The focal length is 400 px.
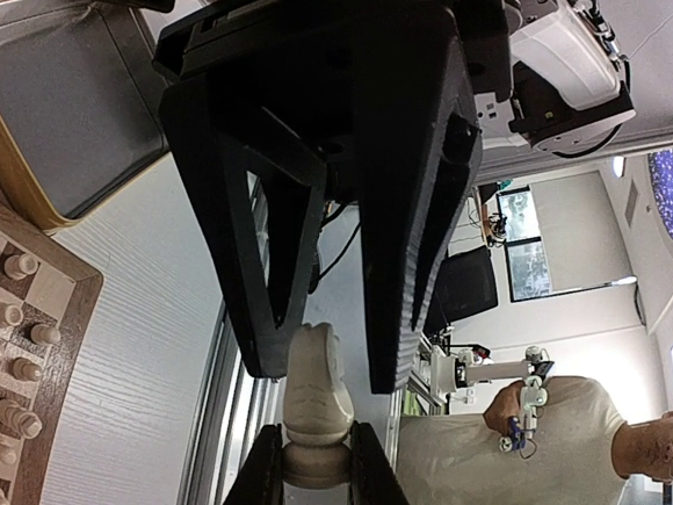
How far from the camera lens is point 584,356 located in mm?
3919

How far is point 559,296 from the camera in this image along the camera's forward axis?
14.389 feet

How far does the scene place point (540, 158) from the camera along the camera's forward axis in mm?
678

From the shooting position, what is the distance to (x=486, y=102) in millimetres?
370

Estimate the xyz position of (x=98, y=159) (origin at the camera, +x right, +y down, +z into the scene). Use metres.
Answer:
(-0.214, -0.083, 0.304)

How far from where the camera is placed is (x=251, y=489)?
0.211 feet

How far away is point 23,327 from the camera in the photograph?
20.6cm

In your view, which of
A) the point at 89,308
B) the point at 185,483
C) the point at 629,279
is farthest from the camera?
the point at 629,279

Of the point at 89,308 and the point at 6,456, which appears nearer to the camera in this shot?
the point at 6,456

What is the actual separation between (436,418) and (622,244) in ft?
15.37

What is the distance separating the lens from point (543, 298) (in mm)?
4476

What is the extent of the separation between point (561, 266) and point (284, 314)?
5.25m

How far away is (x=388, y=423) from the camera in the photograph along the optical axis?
31.18 inches

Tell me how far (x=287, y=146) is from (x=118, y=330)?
0.900 feet

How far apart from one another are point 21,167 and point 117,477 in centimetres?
26.0

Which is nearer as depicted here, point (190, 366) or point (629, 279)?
point (190, 366)

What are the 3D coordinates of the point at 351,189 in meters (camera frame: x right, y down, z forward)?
(0.019, -0.083, 0.520)

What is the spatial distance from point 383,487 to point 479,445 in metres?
0.97

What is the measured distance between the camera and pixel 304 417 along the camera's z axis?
81mm

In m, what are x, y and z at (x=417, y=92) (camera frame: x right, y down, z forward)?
(0.016, -0.030, 0.070)

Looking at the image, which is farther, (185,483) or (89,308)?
(185,483)

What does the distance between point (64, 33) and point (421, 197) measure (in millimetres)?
382

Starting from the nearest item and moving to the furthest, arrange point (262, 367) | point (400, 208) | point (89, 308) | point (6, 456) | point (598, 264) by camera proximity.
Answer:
point (400, 208), point (262, 367), point (6, 456), point (89, 308), point (598, 264)
